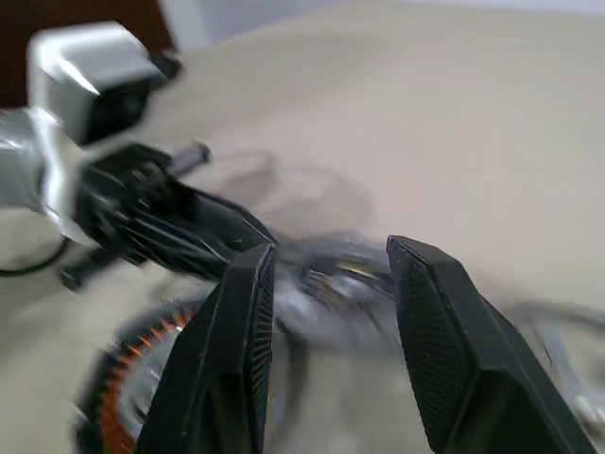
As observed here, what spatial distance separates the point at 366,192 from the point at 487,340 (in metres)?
0.226

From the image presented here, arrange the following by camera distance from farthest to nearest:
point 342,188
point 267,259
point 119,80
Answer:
point 342,188
point 119,80
point 267,259

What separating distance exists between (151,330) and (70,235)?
6.3 centimetres

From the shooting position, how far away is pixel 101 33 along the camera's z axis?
0.495ft

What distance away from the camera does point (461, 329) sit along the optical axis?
62 mm

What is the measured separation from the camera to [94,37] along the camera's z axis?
0.484 feet

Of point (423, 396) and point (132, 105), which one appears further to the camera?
point (132, 105)

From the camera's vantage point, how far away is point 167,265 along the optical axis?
17.0 cm

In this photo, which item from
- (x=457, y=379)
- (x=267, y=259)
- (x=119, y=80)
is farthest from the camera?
(x=119, y=80)

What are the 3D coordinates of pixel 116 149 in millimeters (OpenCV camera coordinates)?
(-88, -37, 181)

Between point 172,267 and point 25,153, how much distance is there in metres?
0.105

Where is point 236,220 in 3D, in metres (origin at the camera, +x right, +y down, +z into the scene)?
(-0.027, -0.002, 0.168)

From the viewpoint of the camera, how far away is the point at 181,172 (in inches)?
7.86

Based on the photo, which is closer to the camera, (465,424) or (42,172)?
(465,424)

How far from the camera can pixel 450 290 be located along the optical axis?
0.227ft

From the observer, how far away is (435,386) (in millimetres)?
69

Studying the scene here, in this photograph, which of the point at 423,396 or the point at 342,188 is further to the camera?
the point at 342,188

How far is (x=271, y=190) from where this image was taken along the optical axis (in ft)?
0.990

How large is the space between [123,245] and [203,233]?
4.3 cm

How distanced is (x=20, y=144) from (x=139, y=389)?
0.140 metres

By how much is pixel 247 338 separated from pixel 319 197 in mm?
227

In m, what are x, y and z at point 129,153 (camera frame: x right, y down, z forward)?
(-0.082, -0.035, 0.182)

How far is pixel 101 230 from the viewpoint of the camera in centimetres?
17.5
